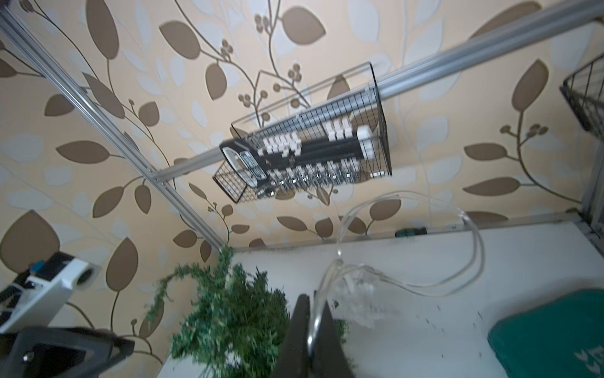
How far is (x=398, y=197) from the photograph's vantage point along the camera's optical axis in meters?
0.60

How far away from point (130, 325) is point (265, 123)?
75.2 cm

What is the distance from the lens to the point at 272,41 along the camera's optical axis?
1.454ft

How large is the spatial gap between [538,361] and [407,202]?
0.36 m

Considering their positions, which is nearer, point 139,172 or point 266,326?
point 266,326

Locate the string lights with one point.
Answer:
(356, 282)

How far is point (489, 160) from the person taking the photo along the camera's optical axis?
1.592 feet

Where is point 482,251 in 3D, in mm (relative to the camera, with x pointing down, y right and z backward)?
(147, 418, -503)

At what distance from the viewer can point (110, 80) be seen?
1.987 feet

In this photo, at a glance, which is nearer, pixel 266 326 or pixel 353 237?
pixel 266 326

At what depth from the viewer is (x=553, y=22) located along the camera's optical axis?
1.101 feet

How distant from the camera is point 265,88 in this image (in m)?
0.50

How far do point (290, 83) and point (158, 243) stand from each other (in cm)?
74.3

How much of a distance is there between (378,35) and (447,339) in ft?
1.88

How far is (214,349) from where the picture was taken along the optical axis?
21.3 cm

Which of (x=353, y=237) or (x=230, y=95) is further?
(x=353, y=237)

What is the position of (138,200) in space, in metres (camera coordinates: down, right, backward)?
(0.052, -0.611, -0.763)

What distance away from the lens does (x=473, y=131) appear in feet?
1.50
